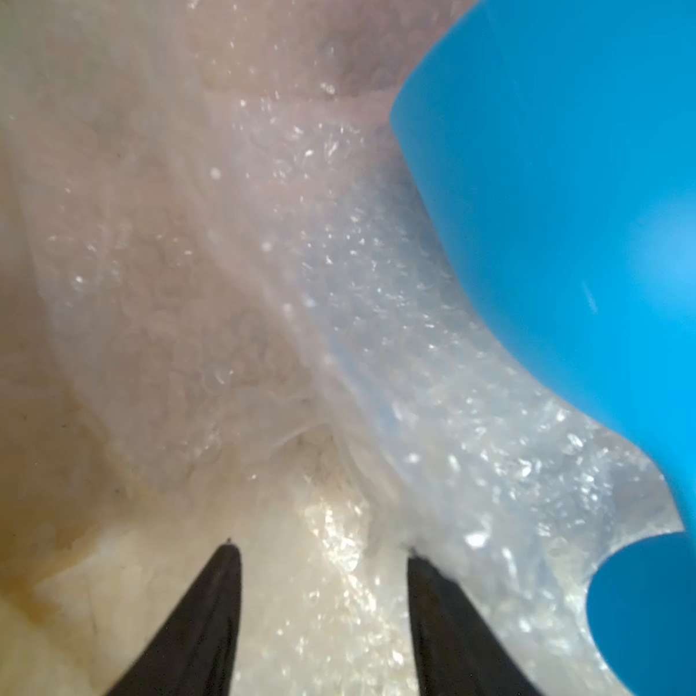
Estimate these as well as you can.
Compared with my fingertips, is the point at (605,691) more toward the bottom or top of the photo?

The point at (605,691) is nearer the bottom of the photo than the fingertips.

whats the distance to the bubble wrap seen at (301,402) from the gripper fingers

It measures 51 millimetres.

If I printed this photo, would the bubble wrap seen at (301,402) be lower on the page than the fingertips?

No.

